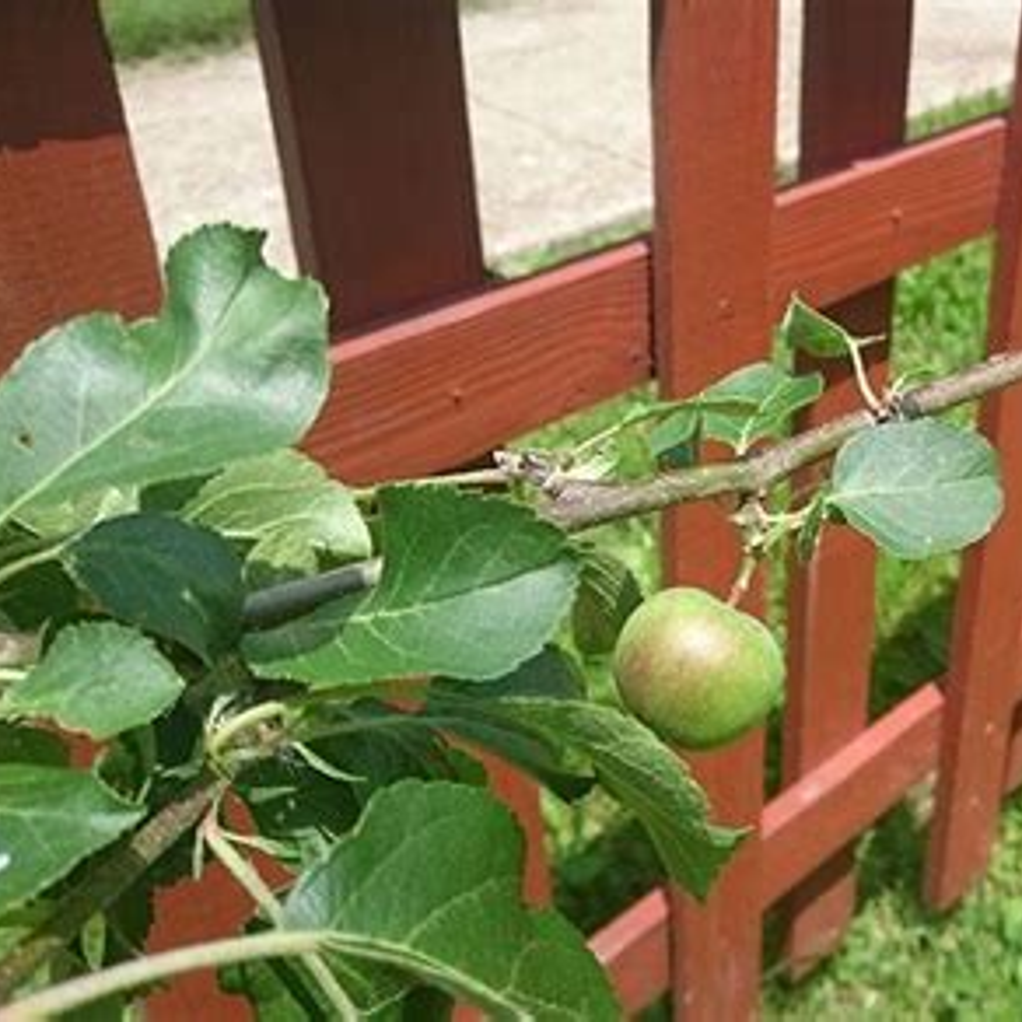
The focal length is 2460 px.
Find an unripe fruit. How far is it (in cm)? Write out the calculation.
Pixel: (698, 670)
Endpoints: (624, 628), (771, 708)
Apparent size = sqrt((771 - 624)**2 + (708 - 628)**2) = 167 px
Actual size ~ 3.8 cm
Distance from the camera = focal length * actual size / apparent size = 2460 * 3.8 / 167 = 56.0 cm
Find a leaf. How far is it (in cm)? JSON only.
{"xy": [155, 386], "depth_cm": 49.2}
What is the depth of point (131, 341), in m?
0.495
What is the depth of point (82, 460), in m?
0.481
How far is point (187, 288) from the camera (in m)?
0.503
